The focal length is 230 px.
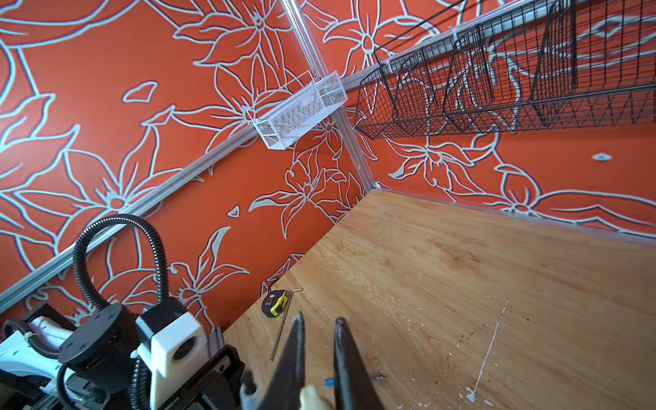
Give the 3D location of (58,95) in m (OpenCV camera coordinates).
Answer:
(-0.591, -0.225, 0.478)

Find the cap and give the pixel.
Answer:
[312, 400]

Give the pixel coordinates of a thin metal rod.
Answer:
(283, 327)

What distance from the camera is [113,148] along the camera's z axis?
1.775 ft

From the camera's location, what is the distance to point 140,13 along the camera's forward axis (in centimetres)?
52.3

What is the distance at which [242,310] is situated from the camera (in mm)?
788

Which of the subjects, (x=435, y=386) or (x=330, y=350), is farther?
(x=330, y=350)

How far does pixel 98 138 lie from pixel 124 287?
0.362 m

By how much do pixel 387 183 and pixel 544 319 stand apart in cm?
58.8

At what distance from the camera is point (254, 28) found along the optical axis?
2.168 feet

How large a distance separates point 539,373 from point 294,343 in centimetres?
44.8

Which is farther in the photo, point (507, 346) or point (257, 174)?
point (257, 174)

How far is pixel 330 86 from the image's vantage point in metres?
0.641

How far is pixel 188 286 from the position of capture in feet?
2.243

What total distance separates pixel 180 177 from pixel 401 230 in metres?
0.635

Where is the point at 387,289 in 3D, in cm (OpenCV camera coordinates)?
(14.0, 18.8, 56.1)

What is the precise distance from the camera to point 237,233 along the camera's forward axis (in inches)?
28.88

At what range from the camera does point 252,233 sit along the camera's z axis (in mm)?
761

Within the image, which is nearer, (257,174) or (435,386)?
(435,386)
